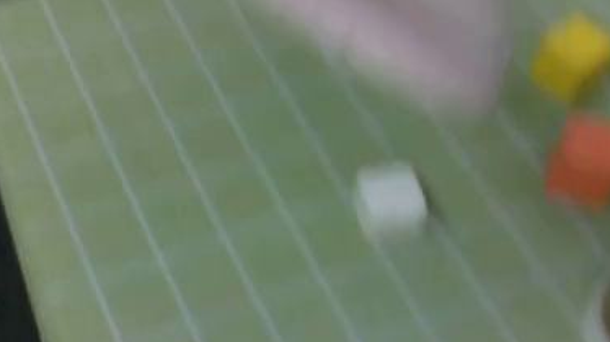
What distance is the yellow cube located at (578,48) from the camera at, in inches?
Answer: 24.2 inches
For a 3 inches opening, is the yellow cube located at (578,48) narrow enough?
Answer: yes
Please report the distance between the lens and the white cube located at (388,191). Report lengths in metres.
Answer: 0.549 metres
